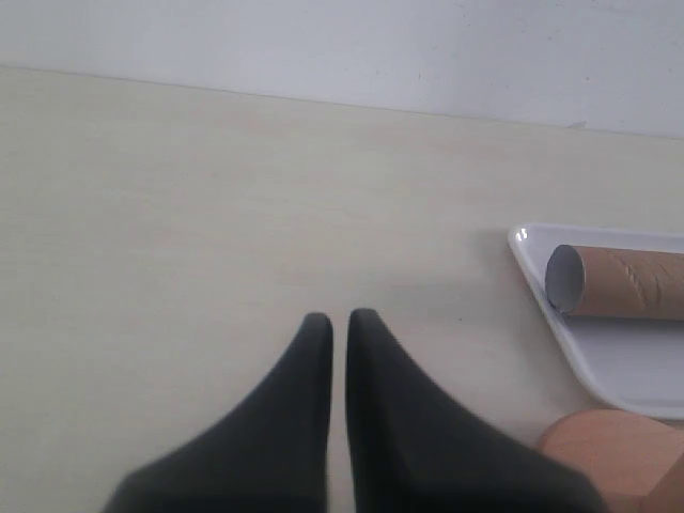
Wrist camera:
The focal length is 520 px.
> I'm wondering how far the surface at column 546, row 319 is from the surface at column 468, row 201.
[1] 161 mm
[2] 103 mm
1
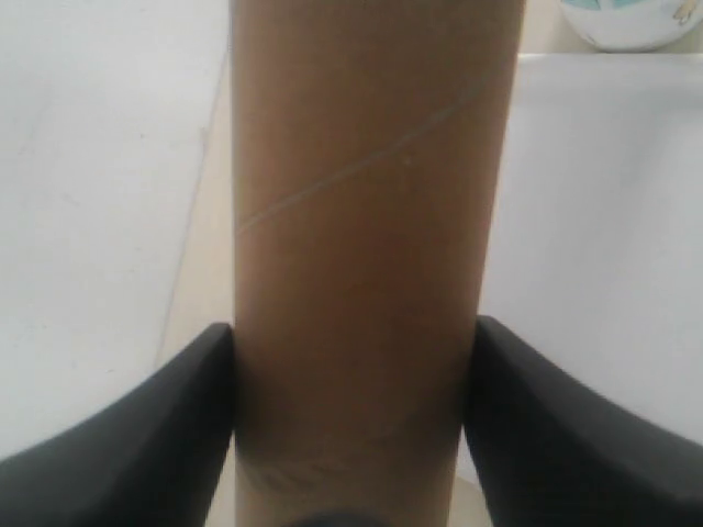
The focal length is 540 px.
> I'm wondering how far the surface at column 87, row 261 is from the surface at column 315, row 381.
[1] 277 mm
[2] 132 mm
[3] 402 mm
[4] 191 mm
3
